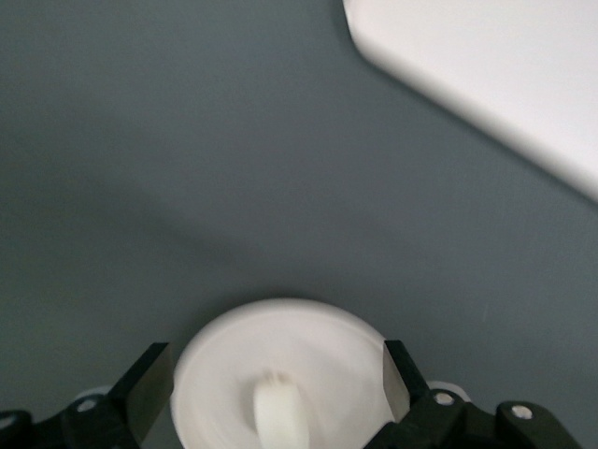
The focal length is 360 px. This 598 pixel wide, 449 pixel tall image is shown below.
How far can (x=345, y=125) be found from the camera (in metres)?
0.274

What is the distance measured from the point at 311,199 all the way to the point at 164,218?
0.398 feet

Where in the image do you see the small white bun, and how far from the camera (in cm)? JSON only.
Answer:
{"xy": [280, 416], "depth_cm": 32.4}

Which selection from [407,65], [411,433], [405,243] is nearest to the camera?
[411,433]

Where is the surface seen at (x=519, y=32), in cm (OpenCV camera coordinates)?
(15.2, -13.7, 25.1)

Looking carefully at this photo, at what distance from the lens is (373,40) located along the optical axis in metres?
0.255

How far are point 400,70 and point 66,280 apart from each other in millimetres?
322

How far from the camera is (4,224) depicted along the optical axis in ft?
0.995

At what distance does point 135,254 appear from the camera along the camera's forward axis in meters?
0.305

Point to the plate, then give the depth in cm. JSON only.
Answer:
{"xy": [318, 341], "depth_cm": 31.0}

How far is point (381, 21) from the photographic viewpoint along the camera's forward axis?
0.252 metres

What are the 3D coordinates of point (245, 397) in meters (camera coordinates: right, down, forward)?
(-0.051, 0.151, 0.323)

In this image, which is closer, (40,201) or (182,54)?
(182,54)

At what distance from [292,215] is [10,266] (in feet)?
0.820

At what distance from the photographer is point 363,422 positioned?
0.326 metres

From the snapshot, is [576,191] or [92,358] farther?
[92,358]

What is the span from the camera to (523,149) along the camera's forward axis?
0.270 meters

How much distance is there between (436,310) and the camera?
305 millimetres
